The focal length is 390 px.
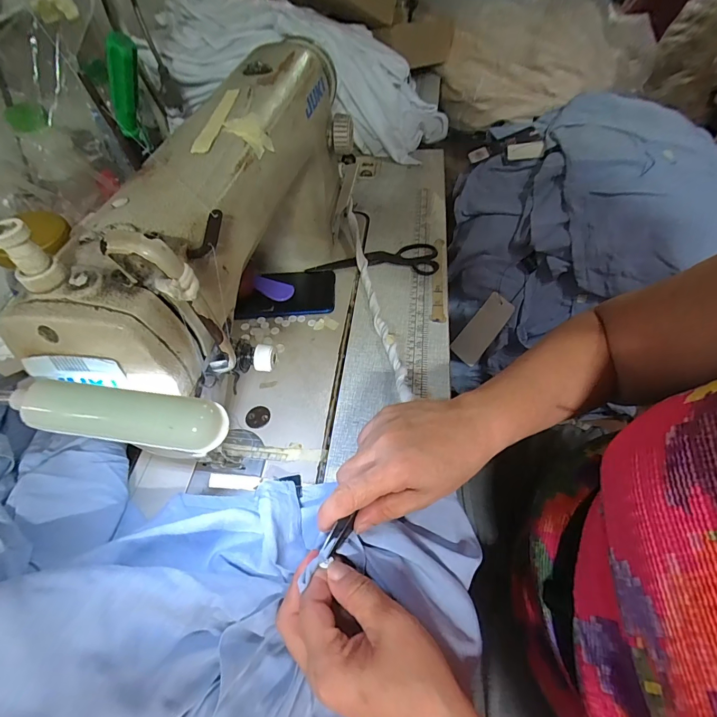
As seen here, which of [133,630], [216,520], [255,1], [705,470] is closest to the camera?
[705,470]

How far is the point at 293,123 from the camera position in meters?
0.361

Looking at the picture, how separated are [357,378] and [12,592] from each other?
29.6 centimetres

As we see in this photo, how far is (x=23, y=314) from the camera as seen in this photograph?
176 millimetres

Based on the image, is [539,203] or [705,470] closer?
[705,470]

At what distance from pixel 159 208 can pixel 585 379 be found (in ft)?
1.136

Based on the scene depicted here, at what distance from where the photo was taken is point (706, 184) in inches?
22.65

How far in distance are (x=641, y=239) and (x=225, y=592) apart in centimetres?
64.9

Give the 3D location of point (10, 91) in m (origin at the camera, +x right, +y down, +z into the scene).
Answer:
(-0.412, -0.316, 0.456)

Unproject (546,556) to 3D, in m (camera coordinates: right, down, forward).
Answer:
(0.163, 0.171, 0.334)

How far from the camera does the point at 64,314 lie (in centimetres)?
17.4

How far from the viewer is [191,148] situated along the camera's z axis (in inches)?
10.43

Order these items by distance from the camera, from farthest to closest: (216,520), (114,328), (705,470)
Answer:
(216,520), (705,470), (114,328)

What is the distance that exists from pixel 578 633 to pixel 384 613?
168 mm

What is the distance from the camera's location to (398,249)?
546mm

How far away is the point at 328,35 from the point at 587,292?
1.809 feet

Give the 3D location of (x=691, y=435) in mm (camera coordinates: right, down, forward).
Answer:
(194, 45, 224)

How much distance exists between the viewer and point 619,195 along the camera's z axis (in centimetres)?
54.5

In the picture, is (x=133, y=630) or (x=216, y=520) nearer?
(x=133, y=630)

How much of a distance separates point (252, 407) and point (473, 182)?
566 millimetres

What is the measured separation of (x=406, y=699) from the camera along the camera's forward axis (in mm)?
201

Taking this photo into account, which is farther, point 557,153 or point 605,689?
point 557,153

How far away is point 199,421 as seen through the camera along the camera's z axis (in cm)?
16.3
